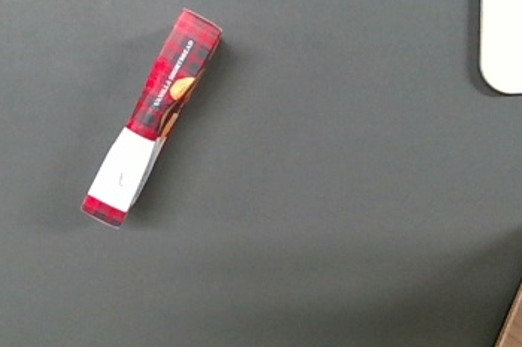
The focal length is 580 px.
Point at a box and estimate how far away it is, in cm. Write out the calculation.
Position in the image: (154, 118)
Edges: (98, 219), (203, 20)
Size in the image = sqrt((203 - 98)^2 + (219 - 20)^2) = 225 px
Real size: about 20.8 cm
Distance from the camera = focal length * real size / size in the image = 580 * 20.8 / 225 = 53.6 cm
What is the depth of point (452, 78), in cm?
61.8
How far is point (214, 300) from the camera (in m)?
0.657
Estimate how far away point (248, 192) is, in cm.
64.0
